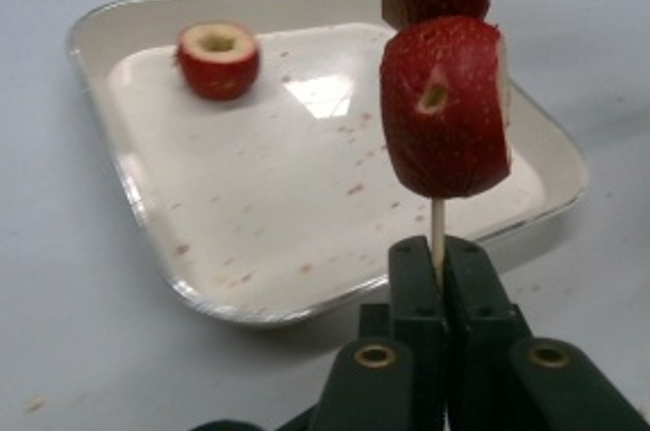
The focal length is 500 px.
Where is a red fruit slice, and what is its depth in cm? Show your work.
Position in the image: (444, 82)
Edge pixels: (442, 19), (447, 196)
Size in pixels = sqrt((447 - 442)^2 + (196 - 19)^2) = 177 px
True size: about 2.8 cm
Distance from the camera = focal length * true size / size in pixels = 500 * 2.8 / 177 = 7.9 cm
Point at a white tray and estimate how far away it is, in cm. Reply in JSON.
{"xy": [273, 205], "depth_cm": 15.9}
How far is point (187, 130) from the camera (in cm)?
17.2
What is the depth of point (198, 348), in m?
0.129
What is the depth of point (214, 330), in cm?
13.3
